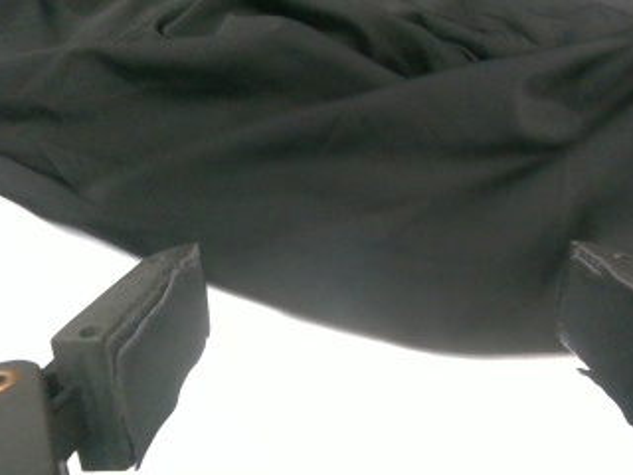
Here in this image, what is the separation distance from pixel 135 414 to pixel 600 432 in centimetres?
15.8

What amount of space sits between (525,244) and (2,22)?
23.8 cm

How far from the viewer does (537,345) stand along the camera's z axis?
150 millimetres

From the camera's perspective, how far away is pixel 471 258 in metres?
0.159

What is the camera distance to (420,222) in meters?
0.161

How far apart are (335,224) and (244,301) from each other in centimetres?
4.2

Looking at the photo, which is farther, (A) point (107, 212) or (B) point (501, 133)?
(B) point (501, 133)

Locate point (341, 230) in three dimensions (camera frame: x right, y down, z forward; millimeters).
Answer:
(9, -2, 154)

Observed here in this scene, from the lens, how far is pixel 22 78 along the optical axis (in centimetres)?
16.1

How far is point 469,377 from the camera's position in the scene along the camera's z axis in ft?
0.461

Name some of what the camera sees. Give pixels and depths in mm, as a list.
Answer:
- black garment [366,169]: 165 mm

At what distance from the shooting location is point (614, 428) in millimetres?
149

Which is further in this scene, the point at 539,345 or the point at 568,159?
the point at 568,159

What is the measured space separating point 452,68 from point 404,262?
3.71 inches

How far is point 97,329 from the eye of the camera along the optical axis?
0.210 feet

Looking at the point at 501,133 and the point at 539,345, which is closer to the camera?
the point at 539,345

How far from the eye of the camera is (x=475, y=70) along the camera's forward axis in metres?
0.182

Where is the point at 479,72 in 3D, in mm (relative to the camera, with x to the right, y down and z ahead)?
(71, -72, 182)
